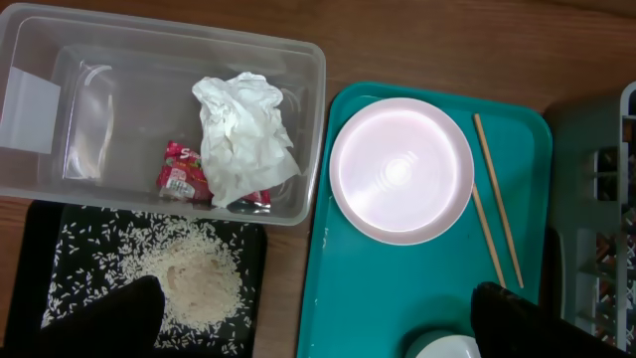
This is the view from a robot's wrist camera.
1. Tell me how far into the scene the black tray at 60,248 sits, measured from the camera. Measure in cm. Reply in plain English.
The camera is 39.1 cm from the black tray at 60,248.
2. Seen from the camera, which is farther off, the surface at 424,43 or the surface at 586,230? Reply in plain English.
It would be the surface at 424,43.
3. From where this photo was taken, how far away is the white tissue at 243,129? Measure in cm. Reply in plain English.
It's roughly 37.4 cm from the lens.
4. Guess how far the surface at 147,131 is from the lens. Measure in cm. Reply in plain English.
Roughly 40.6 cm from the viewpoint.
5. Does the surface at 527,278 lie farther from the camera than the surface at 265,53? Write 1 for yes and 0 for no.
1
